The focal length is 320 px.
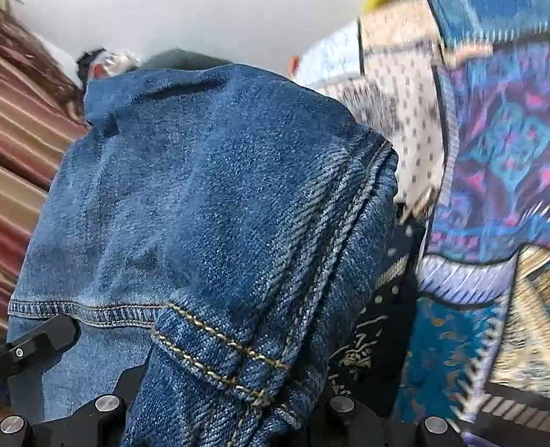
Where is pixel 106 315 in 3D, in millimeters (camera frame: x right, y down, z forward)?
(-83, 45, 139)

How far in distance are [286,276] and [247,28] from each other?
4.828 ft

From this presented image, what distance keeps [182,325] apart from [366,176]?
6.4 cm

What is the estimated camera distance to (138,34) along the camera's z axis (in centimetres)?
136.9

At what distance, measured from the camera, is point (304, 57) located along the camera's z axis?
19.46 inches

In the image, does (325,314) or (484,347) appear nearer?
(325,314)

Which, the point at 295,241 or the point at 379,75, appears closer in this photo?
the point at 295,241

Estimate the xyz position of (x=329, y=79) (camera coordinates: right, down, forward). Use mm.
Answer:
(84, -208, 429)

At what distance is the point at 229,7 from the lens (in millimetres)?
1164

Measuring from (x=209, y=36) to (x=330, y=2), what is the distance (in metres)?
0.60

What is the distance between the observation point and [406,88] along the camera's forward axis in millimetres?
378

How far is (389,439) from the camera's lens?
0.07 meters

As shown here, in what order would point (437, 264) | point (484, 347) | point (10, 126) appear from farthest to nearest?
point (10, 126) > point (437, 264) > point (484, 347)

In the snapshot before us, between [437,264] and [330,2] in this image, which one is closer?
[437,264]

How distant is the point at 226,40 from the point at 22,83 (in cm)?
118.8

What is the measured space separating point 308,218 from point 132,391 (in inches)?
2.78

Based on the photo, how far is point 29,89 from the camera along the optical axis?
132.4 centimetres

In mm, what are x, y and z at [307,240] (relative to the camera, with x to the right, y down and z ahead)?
(8, 4, 81)

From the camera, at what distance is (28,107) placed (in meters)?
1.30

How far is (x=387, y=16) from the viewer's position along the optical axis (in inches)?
16.63

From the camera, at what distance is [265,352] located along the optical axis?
72mm

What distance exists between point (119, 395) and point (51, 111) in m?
1.89

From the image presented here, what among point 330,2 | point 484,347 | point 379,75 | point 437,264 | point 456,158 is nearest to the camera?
point 484,347
